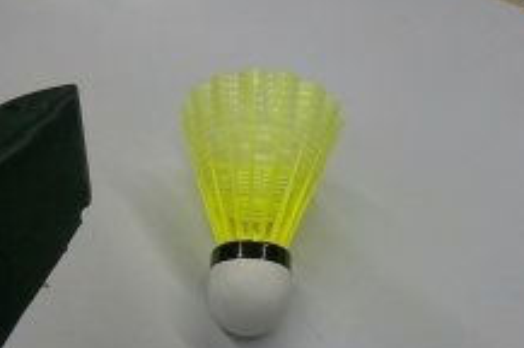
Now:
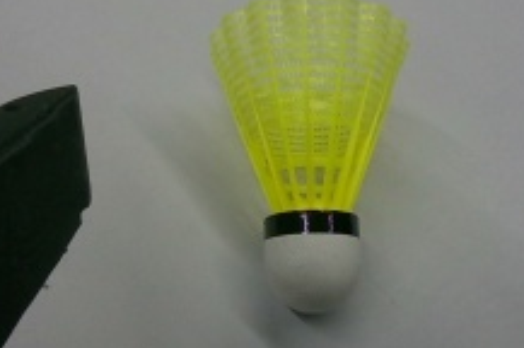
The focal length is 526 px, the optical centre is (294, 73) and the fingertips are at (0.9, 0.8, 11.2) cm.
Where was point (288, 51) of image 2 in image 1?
[240, 114]
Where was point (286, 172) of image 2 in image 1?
[231, 211]
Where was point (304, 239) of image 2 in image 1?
[242, 263]
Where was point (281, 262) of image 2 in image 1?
[221, 283]
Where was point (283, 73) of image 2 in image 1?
[235, 131]
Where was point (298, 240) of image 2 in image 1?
[236, 264]
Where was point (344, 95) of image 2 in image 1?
[282, 151]
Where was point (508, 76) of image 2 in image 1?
[436, 161]
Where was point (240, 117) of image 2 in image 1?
[199, 170]
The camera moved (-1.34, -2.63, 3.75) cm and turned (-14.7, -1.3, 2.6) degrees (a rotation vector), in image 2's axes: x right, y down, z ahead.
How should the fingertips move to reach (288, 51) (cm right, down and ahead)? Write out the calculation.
Same point in image 1: (240, 114)
Lens distortion: small
Corrected for the turn = (240, 114) rotated by (14.7, 1.3, -2.6) degrees = (250, -20)
Disparity in y = -20 - 51 = -71 px
Pixels from centre = -20 - 73 = -93 px
Depth = (focal length · move down - pixels from centre · move ahead) / disparity = (526 · (-2.63) - (-93) · 3.75) / (-71) = (-1383.38 - (-348.75)) / (-71) = -1034.63 / (-71) = 14.6 cm
Right of the camera = (x - centre x) · depth / focal length = (288 - 294) · 14.6 / 526 = -0.2 cm
Down from the camera = (y - centre y) · depth / focal length = (51 - 73) · 14.6 / 526 = -0.6 cm
Offset = (right, down, depth) - fingertips = (-0.2, -0.6, 14.6) - (0.9, 0.8, 11.2) = (-1.1, -1.4, 3.4) cm
Between the fingers? no
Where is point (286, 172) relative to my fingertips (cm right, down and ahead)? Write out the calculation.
Same point in image 1: (231, 211)
Lens distortion: small
Corrected for the turn = (231, 211) rotated by (14.7, 1.3, -2.6) degrees = (248, 75)
Disparity in y = 75 - 172 = -97 px
Pixels from centre = 75 - 73 = 2 px
Depth = (focal length · move down - pixels from centre · move ahead) / disparity = (526 · (-2.63) - 2 · 3.75) / (-97) = (-1383.38 - 7.5) / (-97) = -1390.88 / (-97) = 14.3 cm
Right of the camera = (x - centre x) · depth / focal length = (286 - 294) · 14.3 / 526 = -0.2 cm
Down from the camera = (y - centre y) · depth / focal length = (172 - 73) · 14.3 / 526 = 2.7 cm
Offset = (right, down, depth) - fingertips = (-0.2, 2.7, 14.3) - (0.9, 0.8, 11.2) = (-1.1, 1.9, 3.1) cm
Between the fingers? no
